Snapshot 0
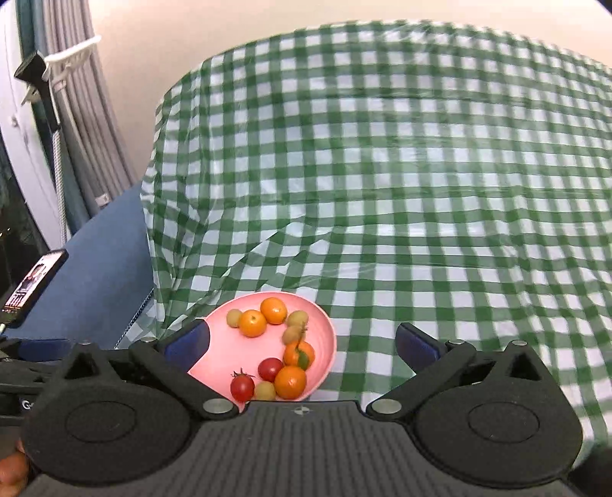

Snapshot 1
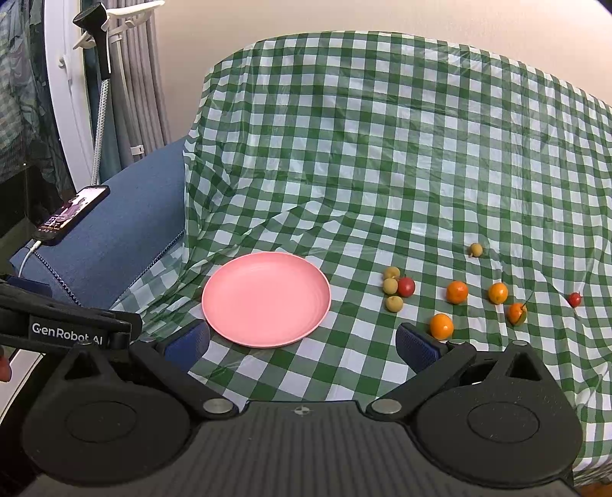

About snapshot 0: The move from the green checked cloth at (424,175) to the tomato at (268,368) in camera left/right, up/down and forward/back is 29.2 cm left, 30.1 cm down and 22.6 cm back.
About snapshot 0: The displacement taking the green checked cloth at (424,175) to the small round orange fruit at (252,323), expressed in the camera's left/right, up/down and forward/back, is 32.2 cm left, 26.0 cm down and 16.6 cm back.
